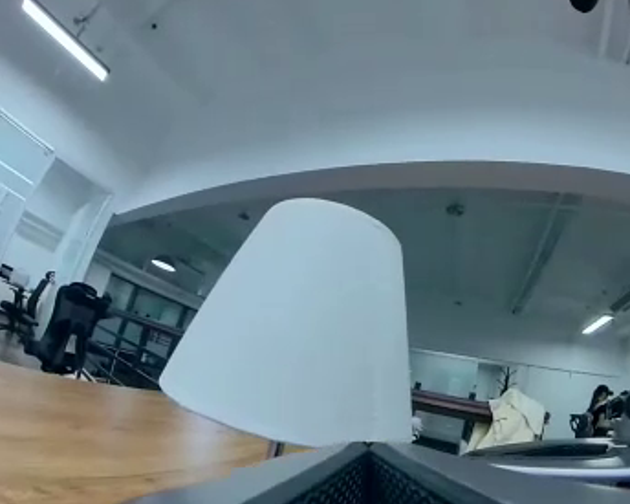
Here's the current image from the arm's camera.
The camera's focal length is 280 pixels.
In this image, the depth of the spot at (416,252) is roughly 404 centimetres.
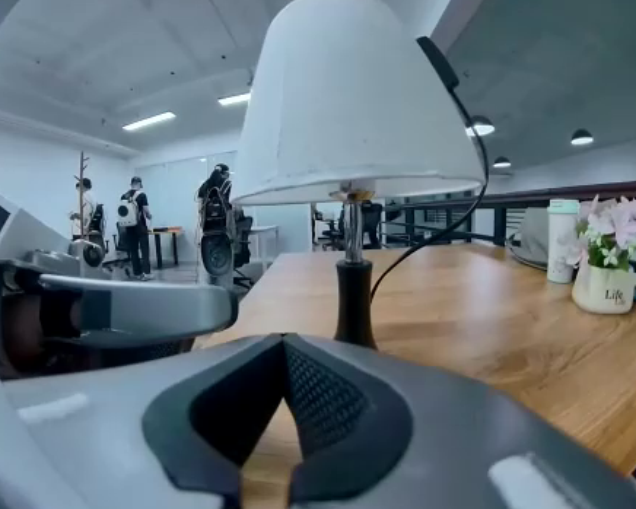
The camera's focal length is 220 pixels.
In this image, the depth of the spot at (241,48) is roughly 238 centimetres.
